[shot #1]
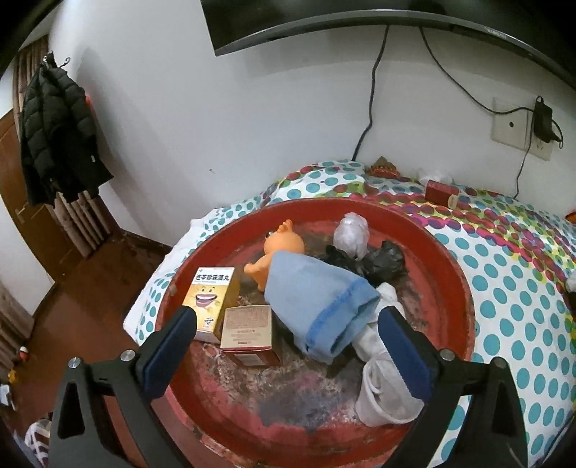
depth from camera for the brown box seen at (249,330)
It's 17.1 centimeters away.
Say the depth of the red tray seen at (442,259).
Around 19.8 centimeters.
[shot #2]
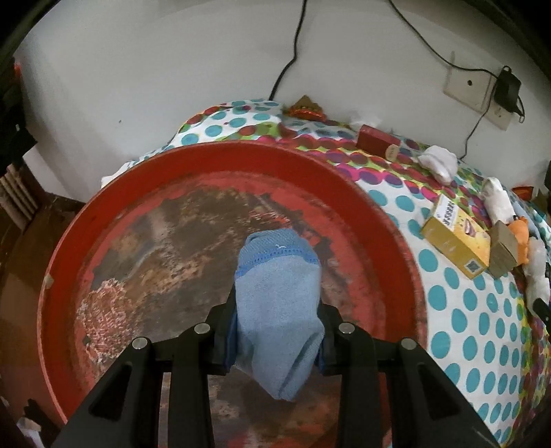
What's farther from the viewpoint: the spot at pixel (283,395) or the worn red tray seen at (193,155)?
Probably the worn red tray seen at (193,155).
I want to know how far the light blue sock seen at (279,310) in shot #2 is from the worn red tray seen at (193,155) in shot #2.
Roughly 20.2 centimeters in a straight line.
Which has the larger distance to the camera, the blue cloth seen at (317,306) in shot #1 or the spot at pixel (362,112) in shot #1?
I'd go with the spot at pixel (362,112) in shot #1.
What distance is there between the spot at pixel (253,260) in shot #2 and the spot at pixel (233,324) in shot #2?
3.1 centimeters
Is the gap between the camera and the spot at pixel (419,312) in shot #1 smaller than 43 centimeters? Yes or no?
Yes
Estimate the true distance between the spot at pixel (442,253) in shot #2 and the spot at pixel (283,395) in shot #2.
Roughly 20.4 centimeters.
